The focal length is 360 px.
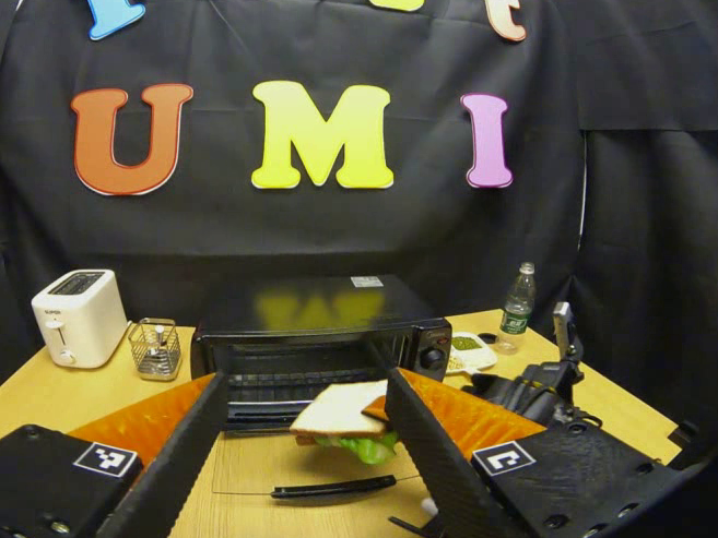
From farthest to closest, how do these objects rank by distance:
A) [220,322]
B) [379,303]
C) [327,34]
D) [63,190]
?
[327,34] > [63,190] > [379,303] > [220,322]

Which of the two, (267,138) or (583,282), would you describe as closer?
(267,138)

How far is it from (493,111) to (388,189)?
0.398m

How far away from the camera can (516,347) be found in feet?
2.077

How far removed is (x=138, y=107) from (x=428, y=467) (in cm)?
83.6

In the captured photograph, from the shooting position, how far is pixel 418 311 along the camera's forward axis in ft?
1.498

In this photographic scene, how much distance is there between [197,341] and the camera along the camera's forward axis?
35.0 centimetres

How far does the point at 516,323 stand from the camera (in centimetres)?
61.5

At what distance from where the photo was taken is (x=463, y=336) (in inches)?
27.08

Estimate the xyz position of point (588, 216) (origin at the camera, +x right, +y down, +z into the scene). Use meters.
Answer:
(0.701, -0.150, 0.879)

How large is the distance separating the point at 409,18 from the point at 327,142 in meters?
0.489

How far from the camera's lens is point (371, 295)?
50.9 centimetres

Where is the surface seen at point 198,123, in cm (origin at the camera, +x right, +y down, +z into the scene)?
(-33.9, -35.0, 62.7)

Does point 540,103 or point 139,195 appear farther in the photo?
point 540,103

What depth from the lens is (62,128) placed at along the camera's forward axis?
51.3cm

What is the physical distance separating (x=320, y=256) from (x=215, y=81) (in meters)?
0.514

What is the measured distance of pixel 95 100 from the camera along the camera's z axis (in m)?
0.524
